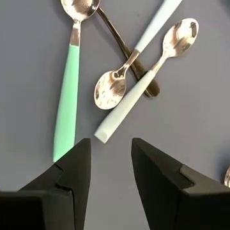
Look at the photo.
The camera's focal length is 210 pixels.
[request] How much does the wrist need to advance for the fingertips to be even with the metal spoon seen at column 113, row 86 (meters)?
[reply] Around 0.113 meters.
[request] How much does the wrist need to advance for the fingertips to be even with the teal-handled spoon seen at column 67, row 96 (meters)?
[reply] Around 0.097 meters.
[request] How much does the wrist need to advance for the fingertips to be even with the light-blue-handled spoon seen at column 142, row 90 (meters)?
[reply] Around 0.115 meters.
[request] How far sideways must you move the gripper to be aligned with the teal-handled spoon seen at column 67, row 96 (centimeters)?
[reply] 4.0 centimeters left.
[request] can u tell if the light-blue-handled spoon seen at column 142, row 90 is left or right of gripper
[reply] Right.
